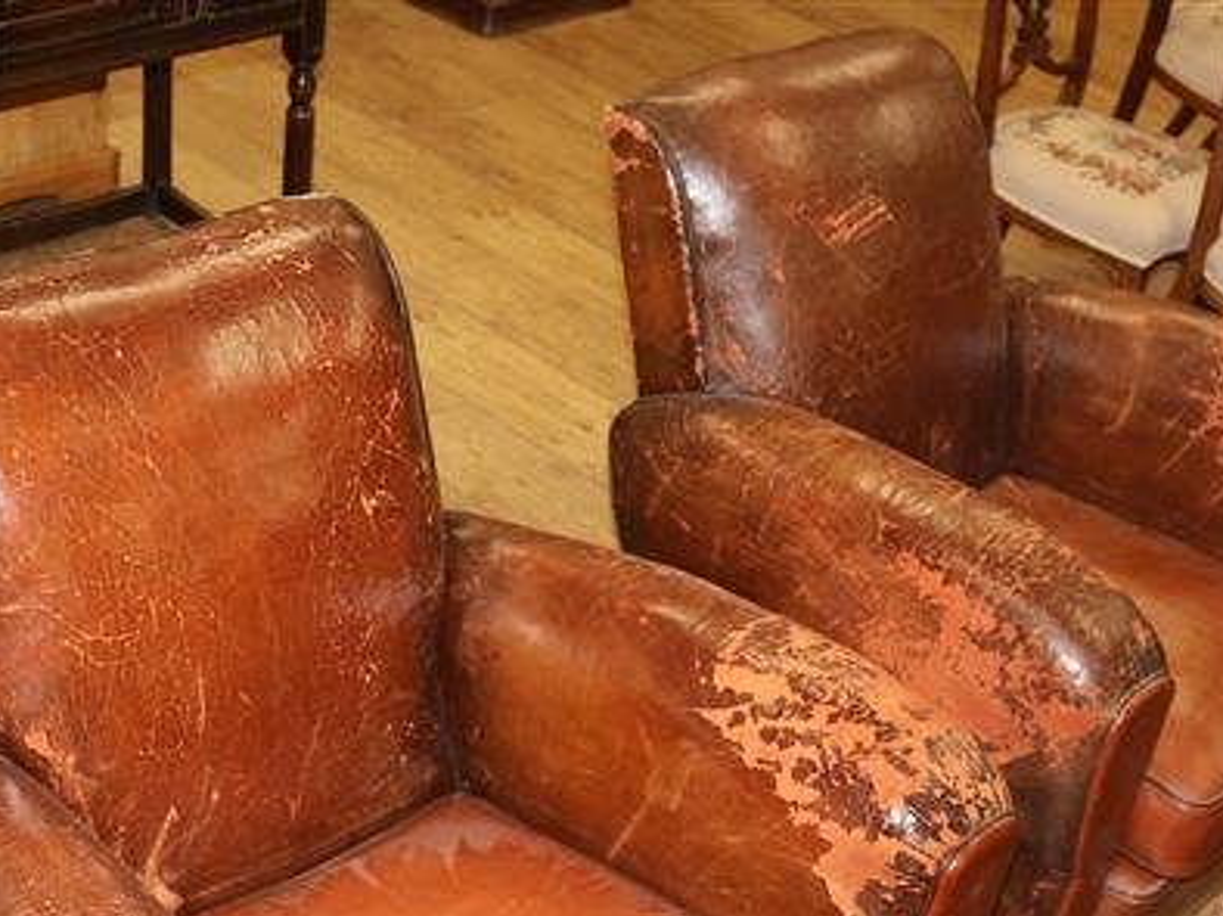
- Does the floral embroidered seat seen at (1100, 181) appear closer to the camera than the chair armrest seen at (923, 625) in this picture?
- No
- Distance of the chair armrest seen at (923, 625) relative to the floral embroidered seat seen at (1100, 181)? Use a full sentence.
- Measured point to point, the floral embroidered seat seen at (1100, 181) and the chair armrest seen at (923, 625) are 1.43 m apart.
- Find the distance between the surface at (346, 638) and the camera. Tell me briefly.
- The camera depth at the surface at (346, 638) is 2.45 m.
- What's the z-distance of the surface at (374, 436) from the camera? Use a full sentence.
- In this image, the depth of the surface at (374, 436) is roughly 2.43 m.
